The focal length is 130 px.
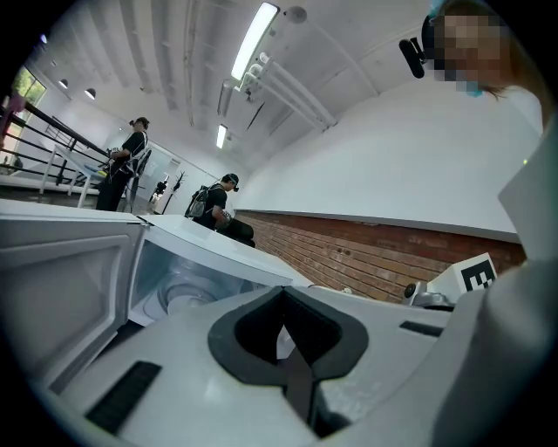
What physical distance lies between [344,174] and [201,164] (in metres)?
4.469

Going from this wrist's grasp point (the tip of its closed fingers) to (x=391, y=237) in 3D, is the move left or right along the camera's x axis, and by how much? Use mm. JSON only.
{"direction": "right", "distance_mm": 655}

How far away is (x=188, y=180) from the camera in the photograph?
3694 millimetres

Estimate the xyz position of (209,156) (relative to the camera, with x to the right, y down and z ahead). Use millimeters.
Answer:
(-2370, -2202, 3890)

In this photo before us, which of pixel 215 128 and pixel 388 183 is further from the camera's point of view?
pixel 215 128

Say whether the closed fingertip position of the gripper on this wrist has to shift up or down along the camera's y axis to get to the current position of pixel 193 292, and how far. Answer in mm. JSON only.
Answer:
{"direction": "down", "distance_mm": 178}

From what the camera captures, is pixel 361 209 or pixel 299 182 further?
pixel 299 182

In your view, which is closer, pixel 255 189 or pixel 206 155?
pixel 255 189

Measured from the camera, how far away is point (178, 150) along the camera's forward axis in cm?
336.0

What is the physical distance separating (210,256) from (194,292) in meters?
0.257

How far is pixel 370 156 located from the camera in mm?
846

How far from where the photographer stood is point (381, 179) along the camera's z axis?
709 millimetres

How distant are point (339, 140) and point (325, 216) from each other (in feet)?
3.006

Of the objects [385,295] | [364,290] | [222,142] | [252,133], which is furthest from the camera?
[222,142]

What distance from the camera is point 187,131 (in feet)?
11.090

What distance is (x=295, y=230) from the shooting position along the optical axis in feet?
4.691

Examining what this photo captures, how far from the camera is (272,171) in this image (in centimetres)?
272.1

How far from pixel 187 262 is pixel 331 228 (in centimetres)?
99.9

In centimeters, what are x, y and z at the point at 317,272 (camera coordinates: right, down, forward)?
(29.6, 39.8, 96.7)

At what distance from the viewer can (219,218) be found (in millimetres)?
1459

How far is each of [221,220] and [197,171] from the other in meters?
3.509

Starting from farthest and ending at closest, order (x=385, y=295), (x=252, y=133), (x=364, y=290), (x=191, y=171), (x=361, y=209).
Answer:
(x=191, y=171)
(x=252, y=133)
(x=361, y=209)
(x=364, y=290)
(x=385, y=295)

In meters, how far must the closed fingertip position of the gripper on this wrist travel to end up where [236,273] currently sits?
0.179

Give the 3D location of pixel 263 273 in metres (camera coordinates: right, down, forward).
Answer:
(-0.035, 0.114, 0.275)

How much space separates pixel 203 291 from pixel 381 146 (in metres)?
1.389

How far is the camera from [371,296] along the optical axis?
0.592 metres

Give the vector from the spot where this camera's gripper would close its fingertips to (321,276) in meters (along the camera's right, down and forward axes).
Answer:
(0.304, 0.357, 0.815)
